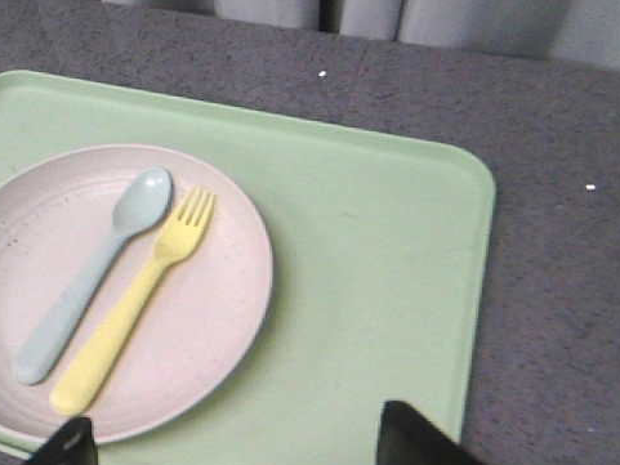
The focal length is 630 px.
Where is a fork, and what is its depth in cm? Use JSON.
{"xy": [87, 374], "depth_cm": 34.6}
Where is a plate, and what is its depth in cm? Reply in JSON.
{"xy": [23, 242], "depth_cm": 40.4}
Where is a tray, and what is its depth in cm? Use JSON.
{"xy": [377, 219], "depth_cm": 39.5}
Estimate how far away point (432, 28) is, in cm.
47.9
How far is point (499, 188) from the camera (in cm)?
40.2
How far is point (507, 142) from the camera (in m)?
0.421
